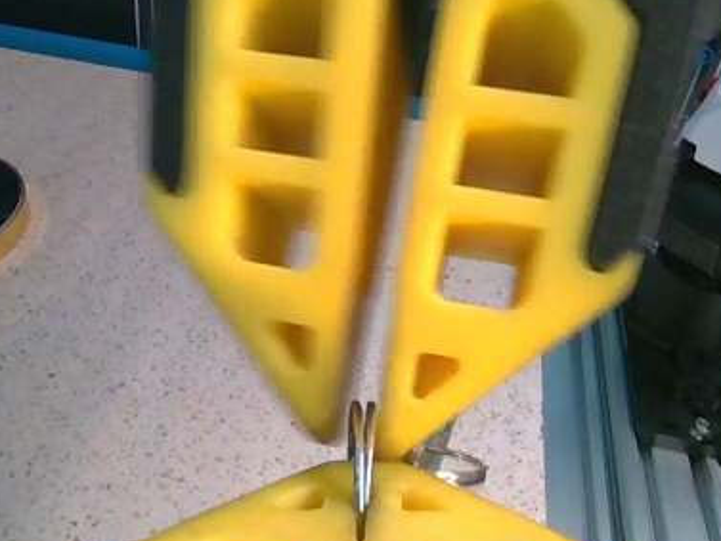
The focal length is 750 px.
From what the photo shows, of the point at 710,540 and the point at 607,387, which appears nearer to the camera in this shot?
the point at 710,540

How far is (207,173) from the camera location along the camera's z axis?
0.083m

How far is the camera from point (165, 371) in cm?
44.7

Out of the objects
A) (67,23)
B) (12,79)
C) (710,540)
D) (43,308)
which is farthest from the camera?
(67,23)

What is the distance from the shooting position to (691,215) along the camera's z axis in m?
0.422

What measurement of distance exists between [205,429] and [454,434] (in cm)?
14.1

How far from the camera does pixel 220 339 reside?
472mm

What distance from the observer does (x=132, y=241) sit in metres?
0.535

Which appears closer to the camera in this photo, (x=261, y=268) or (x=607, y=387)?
(x=261, y=268)

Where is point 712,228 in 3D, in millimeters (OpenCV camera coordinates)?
(196, -24, 415)

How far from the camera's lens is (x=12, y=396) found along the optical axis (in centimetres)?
42.1

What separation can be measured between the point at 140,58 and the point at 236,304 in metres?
0.775

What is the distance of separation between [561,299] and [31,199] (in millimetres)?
554

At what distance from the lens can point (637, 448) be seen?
442 mm

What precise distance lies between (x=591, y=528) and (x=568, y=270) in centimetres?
36.5

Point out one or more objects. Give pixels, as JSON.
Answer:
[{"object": "keyring", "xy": [358, 448]}]

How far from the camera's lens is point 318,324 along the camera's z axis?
8.6cm

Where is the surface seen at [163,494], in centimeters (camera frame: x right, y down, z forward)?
(-10.1, 11.4, 38.5)
